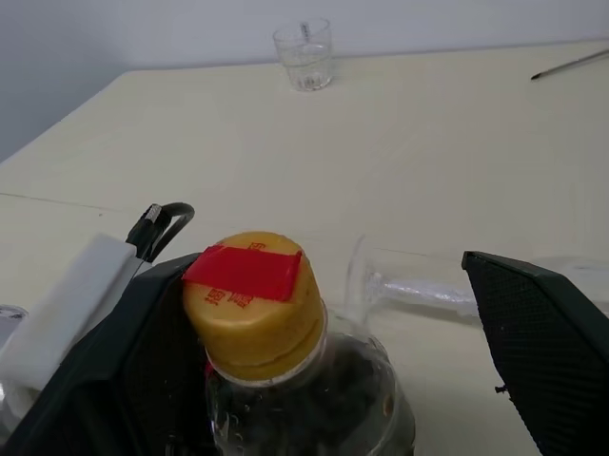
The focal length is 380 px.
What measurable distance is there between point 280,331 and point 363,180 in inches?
13.45

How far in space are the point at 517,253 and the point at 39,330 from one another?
0.313 metres

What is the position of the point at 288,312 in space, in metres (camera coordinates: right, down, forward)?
(-0.002, 0.016, 0.072)

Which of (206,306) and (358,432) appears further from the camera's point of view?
(358,432)

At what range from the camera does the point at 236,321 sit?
2.77 inches

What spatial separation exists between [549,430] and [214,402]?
7.2 cm

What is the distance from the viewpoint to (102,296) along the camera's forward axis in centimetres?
10.2

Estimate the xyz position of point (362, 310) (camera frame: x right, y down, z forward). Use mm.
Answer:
(48, 62, 290)

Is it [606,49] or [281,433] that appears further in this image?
[606,49]

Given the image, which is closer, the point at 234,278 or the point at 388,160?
the point at 234,278

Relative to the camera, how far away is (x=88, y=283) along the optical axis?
10.3 cm

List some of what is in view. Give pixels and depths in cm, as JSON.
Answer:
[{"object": "yellow cap", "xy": [251, 302], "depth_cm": 7.2}, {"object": "bottle", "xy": [295, 379], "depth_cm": 8.6}]

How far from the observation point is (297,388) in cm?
8.8

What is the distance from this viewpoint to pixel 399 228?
340 mm

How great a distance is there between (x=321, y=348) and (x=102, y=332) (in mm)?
46

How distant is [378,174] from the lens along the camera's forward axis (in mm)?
401

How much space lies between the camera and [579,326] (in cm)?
6.3

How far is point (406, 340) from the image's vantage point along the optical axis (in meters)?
0.266
